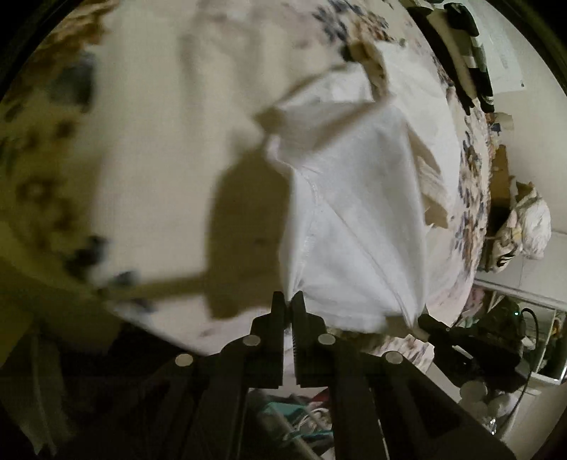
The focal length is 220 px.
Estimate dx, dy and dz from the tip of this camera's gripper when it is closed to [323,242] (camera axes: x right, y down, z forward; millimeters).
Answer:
(27, -33, 15)

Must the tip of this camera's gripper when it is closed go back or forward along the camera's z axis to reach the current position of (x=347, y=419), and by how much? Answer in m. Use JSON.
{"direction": "back", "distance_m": 0.089}

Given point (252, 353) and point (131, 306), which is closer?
point (252, 353)

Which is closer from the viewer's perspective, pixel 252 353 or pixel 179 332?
pixel 252 353

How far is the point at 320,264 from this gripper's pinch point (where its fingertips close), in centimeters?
3.6

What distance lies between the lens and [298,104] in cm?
13.8

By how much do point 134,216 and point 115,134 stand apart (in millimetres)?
56

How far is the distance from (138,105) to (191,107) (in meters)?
0.04

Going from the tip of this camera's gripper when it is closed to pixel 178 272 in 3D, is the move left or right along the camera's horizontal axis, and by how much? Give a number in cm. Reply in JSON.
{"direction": "left", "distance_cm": 7.0}

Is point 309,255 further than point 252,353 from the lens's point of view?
Yes

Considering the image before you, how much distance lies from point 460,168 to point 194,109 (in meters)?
0.45

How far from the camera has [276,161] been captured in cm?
13.6

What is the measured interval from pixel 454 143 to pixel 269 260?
12.14 inches

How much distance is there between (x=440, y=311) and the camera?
387 mm

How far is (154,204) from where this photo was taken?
4.55 inches

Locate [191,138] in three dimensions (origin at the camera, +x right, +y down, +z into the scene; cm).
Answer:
(-5.9, -6.5, 11.8)

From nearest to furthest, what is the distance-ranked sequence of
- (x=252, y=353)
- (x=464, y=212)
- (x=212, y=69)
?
(x=252, y=353)
(x=212, y=69)
(x=464, y=212)

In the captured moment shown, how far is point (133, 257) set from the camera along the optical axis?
0.12 meters

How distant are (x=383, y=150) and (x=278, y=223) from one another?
10.3 cm

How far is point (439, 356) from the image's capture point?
202mm

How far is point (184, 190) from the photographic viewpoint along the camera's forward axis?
12.3 centimetres

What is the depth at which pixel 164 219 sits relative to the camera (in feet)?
0.40

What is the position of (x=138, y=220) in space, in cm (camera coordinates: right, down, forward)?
(-9.0, -1.3, 11.2)

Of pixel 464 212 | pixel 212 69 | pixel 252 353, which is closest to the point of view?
pixel 252 353

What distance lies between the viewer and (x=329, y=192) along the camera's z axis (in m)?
0.14

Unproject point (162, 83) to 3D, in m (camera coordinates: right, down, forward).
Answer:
(-0.080, -0.104, 0.098)

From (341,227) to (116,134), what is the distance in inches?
6.48
